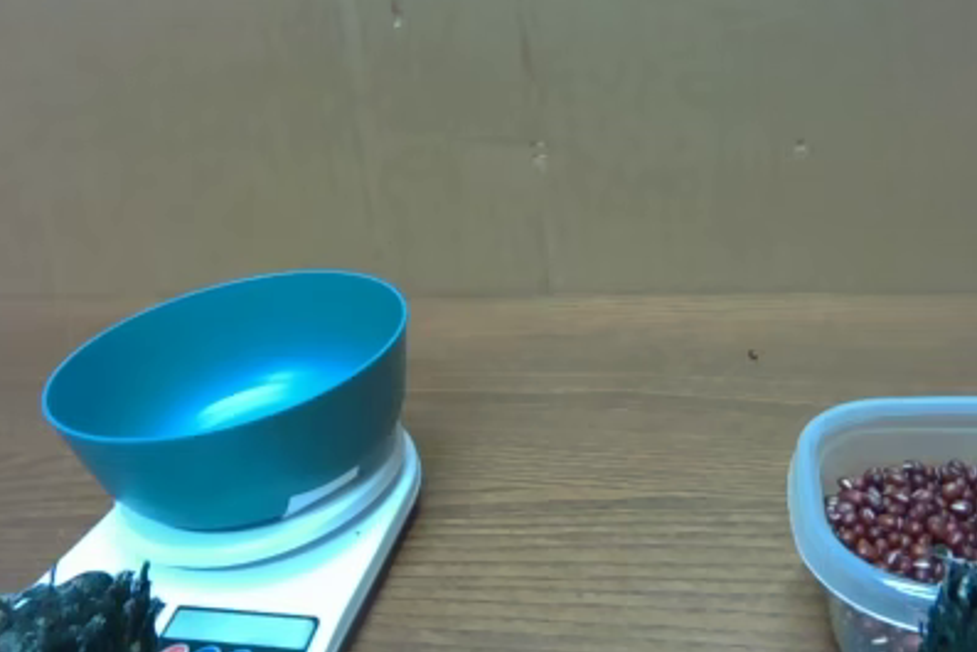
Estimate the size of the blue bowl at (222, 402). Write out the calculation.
Real size ≈ 13.9 cm
Opposite edges: (70, 446), (404, 363)
Size in the image = √((404 − 70)² + (446 − 363)²) = 344 px
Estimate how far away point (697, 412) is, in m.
0.470
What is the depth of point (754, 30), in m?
0.539
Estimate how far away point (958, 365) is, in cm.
48.8
